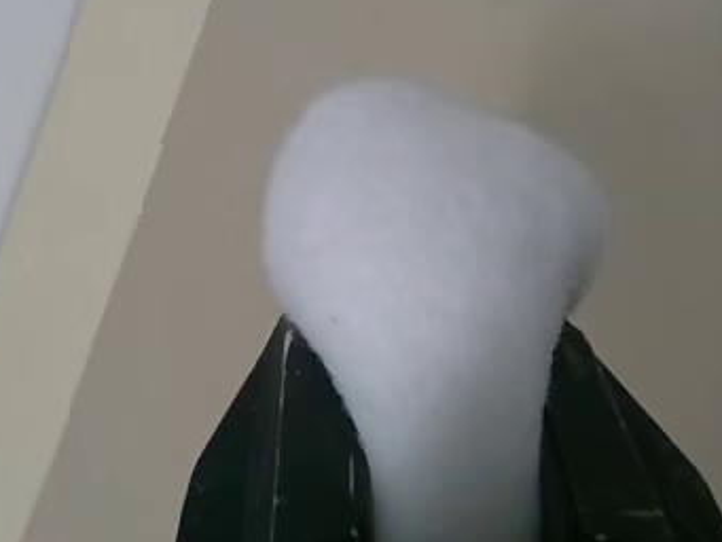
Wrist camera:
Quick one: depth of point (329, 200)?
7.0 cm
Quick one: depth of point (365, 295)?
6.6 cm
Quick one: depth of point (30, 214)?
49.5 cm
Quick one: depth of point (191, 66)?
35.5 cm
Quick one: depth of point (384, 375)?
6.4 cm
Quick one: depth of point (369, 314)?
6.6 cm
